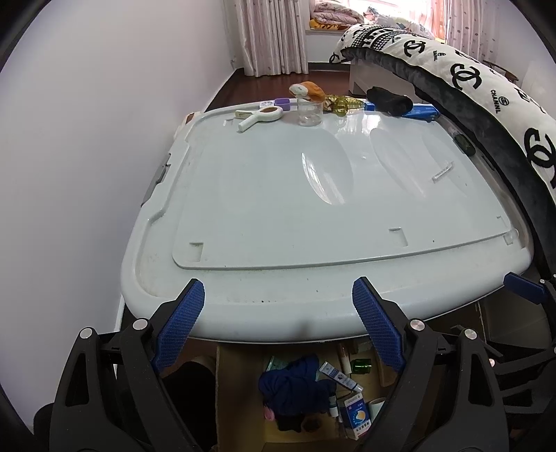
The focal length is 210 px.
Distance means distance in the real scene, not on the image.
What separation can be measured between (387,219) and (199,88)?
1.189 m

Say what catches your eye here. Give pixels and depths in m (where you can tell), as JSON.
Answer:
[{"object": "clear plastic cup", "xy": [308, 112]}, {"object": "orange soft toy", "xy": [309, 89], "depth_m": 0.306}]

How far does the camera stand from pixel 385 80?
74.5 centimetres

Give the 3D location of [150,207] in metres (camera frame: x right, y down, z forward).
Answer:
(-0.182, -0.026, 0.262)

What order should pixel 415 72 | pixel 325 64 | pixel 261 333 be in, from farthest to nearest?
pixel 325 64 > pixel 415 72 > pixel 261 333

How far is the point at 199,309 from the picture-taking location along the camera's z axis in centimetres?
10.3

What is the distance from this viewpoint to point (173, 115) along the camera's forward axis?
74.2 cm

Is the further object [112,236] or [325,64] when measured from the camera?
[325,64]

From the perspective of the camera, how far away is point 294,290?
0.192 m

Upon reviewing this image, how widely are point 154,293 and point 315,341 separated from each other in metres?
0.173

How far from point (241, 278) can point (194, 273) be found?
52 mm

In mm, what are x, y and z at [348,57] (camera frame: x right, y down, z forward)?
(379, -937, 870)

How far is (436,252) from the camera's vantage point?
196mm

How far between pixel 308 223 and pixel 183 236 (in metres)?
0.145

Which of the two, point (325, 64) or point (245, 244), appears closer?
point (245, 244)

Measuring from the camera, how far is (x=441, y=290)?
167 mm

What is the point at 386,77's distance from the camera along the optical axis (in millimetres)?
717

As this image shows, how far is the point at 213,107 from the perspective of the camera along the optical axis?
1150mm
